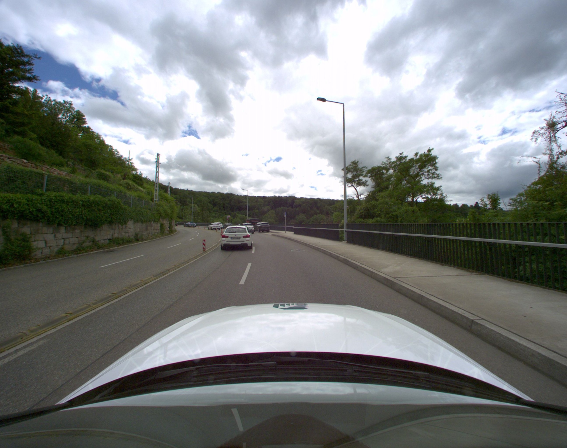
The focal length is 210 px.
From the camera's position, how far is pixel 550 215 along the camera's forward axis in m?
5.49

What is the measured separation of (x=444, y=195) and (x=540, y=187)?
891 centimetres

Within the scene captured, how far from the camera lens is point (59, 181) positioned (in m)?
10.9

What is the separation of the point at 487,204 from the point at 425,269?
5565mm

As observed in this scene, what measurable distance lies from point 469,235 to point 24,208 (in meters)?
15.7

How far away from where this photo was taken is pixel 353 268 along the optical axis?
282 inches

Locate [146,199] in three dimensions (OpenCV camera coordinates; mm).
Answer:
(-13738, -2230, 20676)

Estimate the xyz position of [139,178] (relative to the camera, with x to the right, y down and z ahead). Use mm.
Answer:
(-19780, -5770, 28258)

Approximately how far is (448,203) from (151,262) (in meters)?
19.0

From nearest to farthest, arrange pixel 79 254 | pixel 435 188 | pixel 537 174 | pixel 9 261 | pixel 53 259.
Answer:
pixel 537 174 < pixel 9 261 < pixel 53 259 < pixel 79 254 < pixel 435 188

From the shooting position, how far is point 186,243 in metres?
17.3

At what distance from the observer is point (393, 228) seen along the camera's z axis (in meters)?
9.51

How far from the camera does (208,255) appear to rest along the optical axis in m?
10.7

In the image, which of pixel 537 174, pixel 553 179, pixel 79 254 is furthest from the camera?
pixel 79 254

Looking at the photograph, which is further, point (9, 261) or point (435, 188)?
point (435, 188)

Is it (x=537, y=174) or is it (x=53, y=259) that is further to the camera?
(x=53, y=259)

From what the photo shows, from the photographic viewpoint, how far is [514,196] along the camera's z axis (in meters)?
6.18

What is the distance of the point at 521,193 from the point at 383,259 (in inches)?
170

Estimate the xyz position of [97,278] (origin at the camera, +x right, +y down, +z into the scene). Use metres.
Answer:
(-5.79, 1.67, 6.47)

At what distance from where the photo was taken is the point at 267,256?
10042 millimetres

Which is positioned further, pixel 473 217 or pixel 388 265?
pixel 473 217

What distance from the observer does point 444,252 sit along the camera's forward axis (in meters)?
6.78

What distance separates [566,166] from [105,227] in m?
20.6
